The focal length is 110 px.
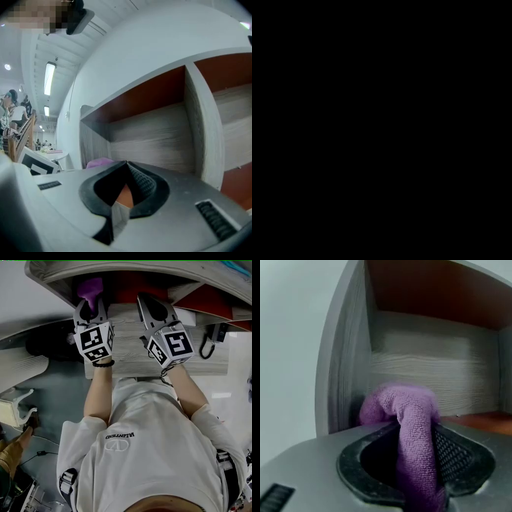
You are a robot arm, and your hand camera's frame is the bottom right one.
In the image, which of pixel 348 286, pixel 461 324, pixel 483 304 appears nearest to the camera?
pixel 348 286

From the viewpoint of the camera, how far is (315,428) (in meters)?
0.086

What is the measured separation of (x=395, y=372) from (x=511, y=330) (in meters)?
0.280

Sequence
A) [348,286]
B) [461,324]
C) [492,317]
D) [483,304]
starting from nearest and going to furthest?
[348,286] < [483,304] < [492,317] < [461,324]

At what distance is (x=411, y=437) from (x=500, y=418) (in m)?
0.212

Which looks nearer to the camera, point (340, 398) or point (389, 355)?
point (340, 398)

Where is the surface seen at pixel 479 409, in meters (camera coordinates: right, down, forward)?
(0.202, 0.063, 0.205)

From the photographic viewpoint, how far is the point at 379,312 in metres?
0.200

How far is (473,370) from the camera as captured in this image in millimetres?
197

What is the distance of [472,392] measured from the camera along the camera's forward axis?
0.663 feet

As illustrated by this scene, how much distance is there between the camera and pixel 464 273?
0.071 meters

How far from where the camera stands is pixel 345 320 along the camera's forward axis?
8.9cm

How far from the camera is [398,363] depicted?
0.206 m

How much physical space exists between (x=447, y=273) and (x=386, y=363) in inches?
6.62

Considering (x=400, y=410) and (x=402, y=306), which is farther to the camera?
(x=402, y=306)

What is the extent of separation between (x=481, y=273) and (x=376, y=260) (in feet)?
0.408

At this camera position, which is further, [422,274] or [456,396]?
[456,396]

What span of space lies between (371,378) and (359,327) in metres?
0.102

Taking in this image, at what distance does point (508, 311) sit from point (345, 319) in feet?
0.849

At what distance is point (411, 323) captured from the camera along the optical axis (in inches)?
7.76

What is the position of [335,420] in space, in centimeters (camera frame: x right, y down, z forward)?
(-4.2, 2.9, 9.7)

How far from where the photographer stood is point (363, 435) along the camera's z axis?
0.075 meters

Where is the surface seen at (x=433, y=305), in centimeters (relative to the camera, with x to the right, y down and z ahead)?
(7.6, -13.8, 15.3)
